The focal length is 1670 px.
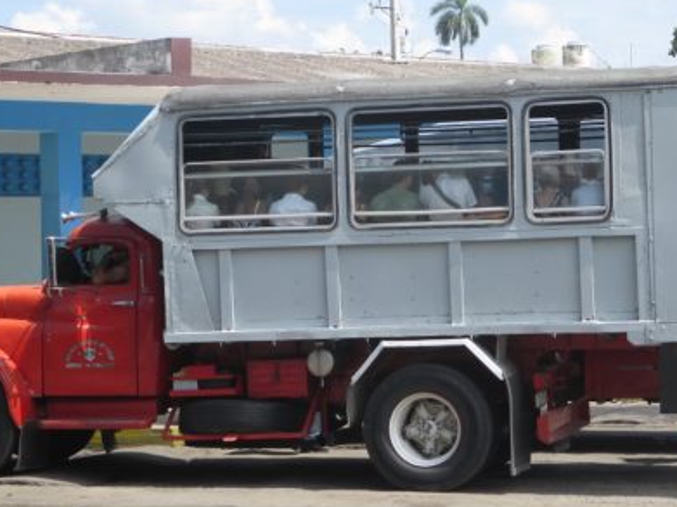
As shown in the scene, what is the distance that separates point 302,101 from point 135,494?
3381mm

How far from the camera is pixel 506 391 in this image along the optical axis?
42.8 feet

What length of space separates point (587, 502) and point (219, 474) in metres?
3.62

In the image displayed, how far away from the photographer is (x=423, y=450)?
13.2 meters

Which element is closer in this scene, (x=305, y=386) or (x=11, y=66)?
(x=305, y=386)

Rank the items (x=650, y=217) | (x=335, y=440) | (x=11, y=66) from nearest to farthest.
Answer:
(x=650, y=217) → (x=335, y=440) → (x=11, y=66)

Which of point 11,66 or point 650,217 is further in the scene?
point 11,66

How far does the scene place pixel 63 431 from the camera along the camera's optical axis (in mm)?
14582

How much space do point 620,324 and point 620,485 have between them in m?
1.51

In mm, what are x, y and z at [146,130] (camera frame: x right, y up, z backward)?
(-1539, 984, -13405)

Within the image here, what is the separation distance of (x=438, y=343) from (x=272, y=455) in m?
3.55

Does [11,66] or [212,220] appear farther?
[11,66]

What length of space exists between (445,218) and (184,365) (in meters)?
2.59

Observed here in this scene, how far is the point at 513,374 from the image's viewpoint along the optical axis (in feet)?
42.8

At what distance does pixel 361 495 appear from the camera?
13.0 meters

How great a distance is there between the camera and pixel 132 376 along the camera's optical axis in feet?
44.9

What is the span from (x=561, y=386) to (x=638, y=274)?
153 cm

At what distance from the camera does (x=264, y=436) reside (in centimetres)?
1346

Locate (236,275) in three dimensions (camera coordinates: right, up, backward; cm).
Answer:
(-81, -18, -1333)

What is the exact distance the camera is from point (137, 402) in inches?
542

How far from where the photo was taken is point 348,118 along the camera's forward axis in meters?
13.1

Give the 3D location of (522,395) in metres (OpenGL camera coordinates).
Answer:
(1.45, -1.12, -13.21)

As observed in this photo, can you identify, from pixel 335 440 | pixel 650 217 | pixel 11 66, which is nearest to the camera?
pixel 650 217
